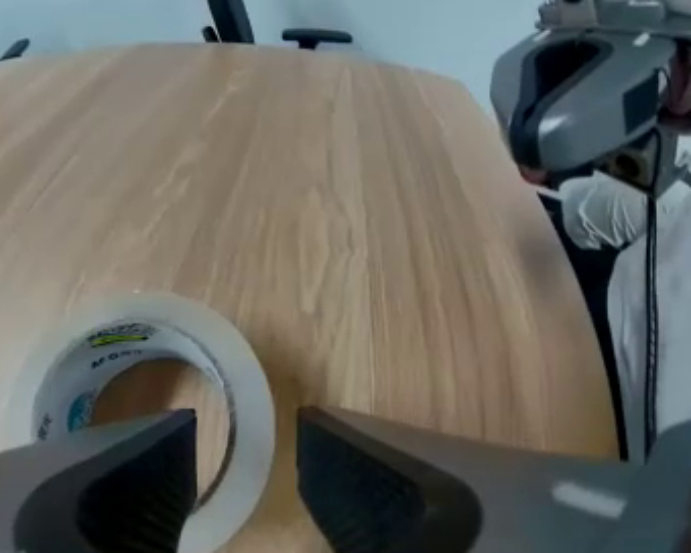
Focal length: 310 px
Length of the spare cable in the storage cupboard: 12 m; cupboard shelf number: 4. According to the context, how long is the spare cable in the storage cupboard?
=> The spare cable is 12 m long.
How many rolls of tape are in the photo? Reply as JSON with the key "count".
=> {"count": 1}
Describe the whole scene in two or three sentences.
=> A roll of clear tape lies on a wood-grain tabletop, partly behind the dark-tipped gripper fingers at the bottom of the view. Another grey mechanical device is at the upper right, with a white-gloved hand and pale clothing near it. The background beyond the table is pale blue-grey, with some dark objects at the top edge.
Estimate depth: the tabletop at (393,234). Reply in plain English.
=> The tabletop at (393,234) lies at roughly 245mm from the camera.
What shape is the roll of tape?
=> A round ring
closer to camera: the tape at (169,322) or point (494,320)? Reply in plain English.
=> Comparing the tape at (169,322) and point (494,320), the smaller distance from the camera belongs to the tape at (169,322).
